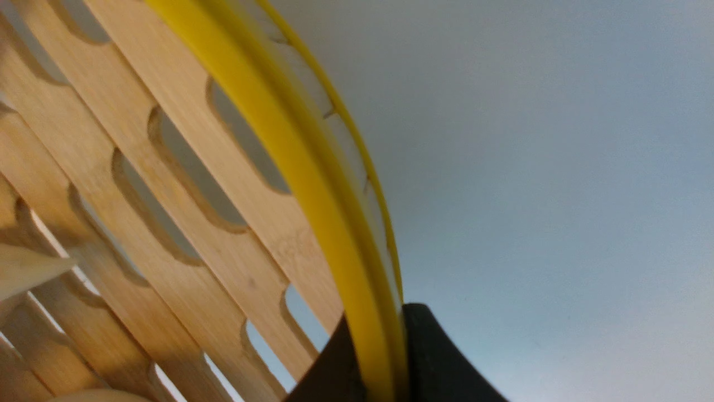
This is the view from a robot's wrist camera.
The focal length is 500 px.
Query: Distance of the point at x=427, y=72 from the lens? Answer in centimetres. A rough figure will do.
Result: Estimated at 21cm.
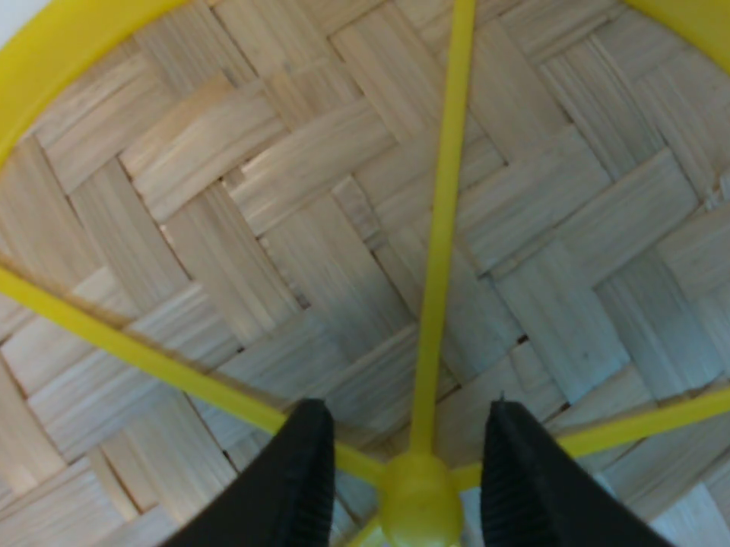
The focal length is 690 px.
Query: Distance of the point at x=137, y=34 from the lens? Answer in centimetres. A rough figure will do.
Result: Estimated at 13cm.
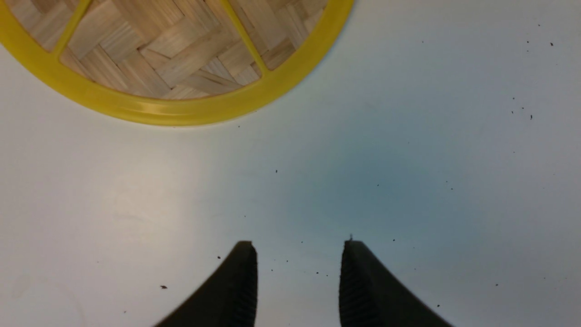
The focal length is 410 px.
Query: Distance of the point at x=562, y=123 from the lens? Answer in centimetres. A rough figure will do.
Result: Estimated at 28cm.
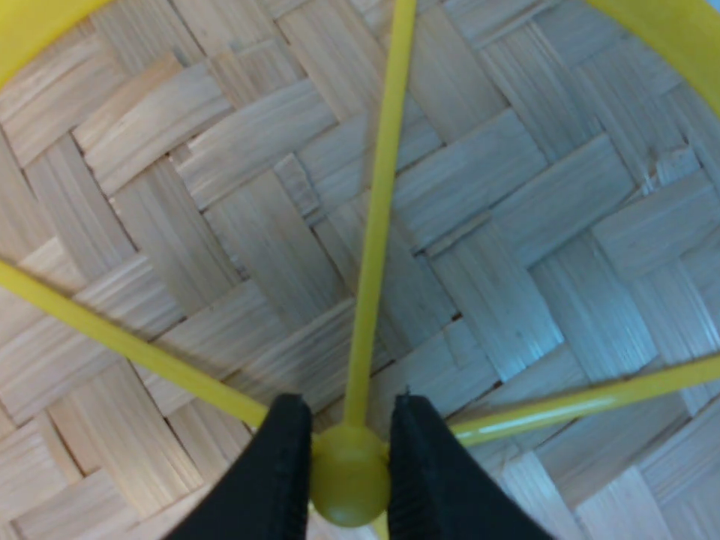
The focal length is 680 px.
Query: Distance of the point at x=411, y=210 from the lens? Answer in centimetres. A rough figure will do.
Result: Estimated at 14cm.
